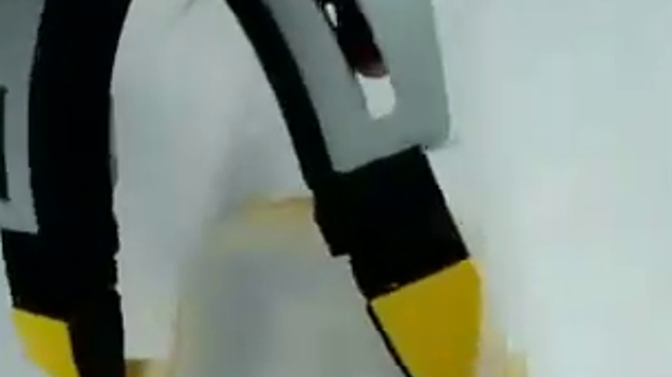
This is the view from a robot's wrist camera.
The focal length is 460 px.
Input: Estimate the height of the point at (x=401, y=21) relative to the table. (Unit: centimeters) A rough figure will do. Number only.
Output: 17
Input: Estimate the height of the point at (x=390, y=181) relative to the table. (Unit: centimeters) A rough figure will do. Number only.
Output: 15
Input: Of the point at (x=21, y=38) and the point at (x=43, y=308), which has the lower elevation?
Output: point at (x=43, y=308)
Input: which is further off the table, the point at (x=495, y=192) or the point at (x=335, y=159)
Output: point at (x=335, y=159)
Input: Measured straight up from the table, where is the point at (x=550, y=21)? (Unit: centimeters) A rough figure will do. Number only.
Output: 0
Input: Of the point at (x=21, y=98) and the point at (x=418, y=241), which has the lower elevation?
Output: point at (x=418, y=241)
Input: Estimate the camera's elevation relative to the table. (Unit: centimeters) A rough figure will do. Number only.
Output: 21
